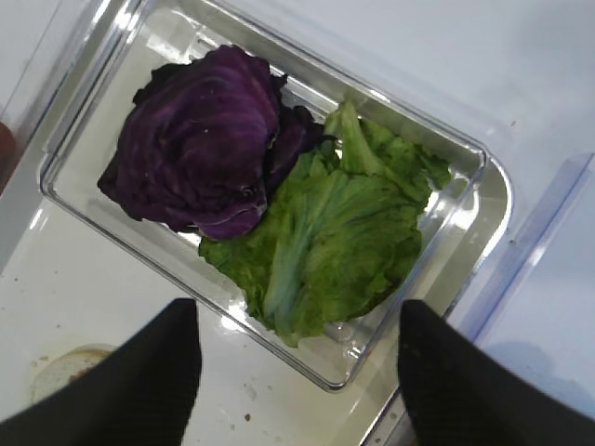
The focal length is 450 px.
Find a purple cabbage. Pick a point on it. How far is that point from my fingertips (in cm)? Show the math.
Where the fingertips would meet: pixel (299, 334), depth ≈ 11.9 cm
Purple cabbage: pixel (209, 143), depth ≈ 24.0 cm
Forward = object depth - fingertip depth = 24.0 - 11.9 = 12.1 cm
Right of the fingertips ≈ -4.8 cm
Down from the fingertips ≈ -6.8 cm
Straight-line distance = √(forward² + right² + down²) = √(12.1² + (-4.8)² + (-6.8)²) = 14.7 cm
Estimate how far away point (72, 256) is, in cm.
29.4
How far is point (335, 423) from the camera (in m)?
0.263
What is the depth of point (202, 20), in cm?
27.5
